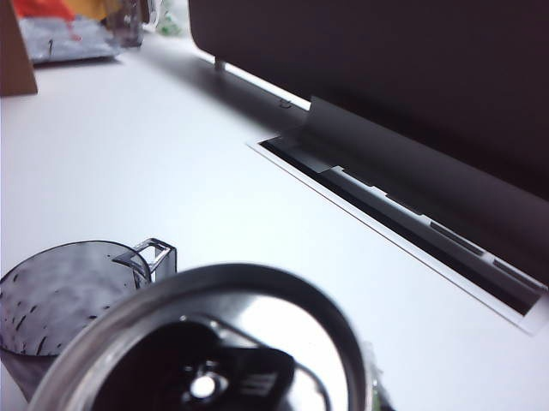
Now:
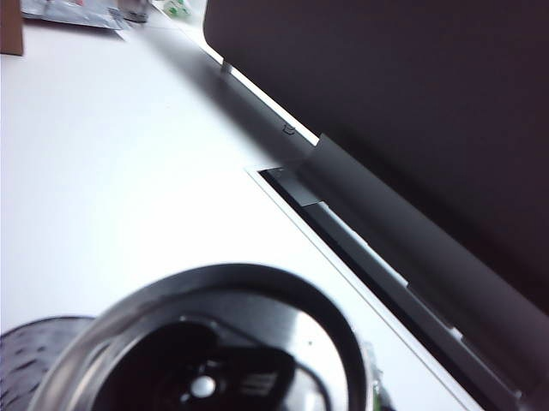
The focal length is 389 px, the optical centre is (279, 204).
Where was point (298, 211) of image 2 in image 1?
[301, 169]
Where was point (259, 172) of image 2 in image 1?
[260, 143]
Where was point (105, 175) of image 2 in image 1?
[119, 172]
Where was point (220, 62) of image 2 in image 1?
[213, 62]
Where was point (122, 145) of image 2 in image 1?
[131, 146]
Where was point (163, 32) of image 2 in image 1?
[158, 50]
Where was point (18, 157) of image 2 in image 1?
[43, 171]
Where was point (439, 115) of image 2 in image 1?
[412, 43]
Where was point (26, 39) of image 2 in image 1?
[38, 80]
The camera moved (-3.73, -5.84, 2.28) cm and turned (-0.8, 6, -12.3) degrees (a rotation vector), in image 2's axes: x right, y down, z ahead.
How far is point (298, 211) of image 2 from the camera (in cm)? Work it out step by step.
In image 1: (301, 169)
Lens distortion: small
Without the rotation = (301, 169) rotated by (0.8, -6, 12.3) degrees = (268, 165)
Shift in y = 165 - 211 = -46 px
Pixels from centre = 165 - 204 = -39 px
Depth = (focal length * move down - pixels from centre * move ahead) / shift = (389 * (-5.84) - (-39) * 2.28) / (-46) = (-2271.76 - (-88.92)) / (-46) = -2182.84 / (-46) = 47.5 cm
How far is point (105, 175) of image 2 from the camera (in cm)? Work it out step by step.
In image 1: (119, 172)
Lens distortion: small
Without the rotation = (119, 172) rotated by (0.8, -6, 12.3) degrees = (81, 125)
Shift in y = 125 - 175 = -50 px
Pixels from centre = 125 - 204 = -79 px
Depth = (focal length * move down - pixels from centre * move ahead) / shift = (389 * (-5.84) - (-79) * 2.28) / (-50) = (-2271.76 - (-180.12)) / (-50) = -2091.64 / (-50) = 41.8 cm
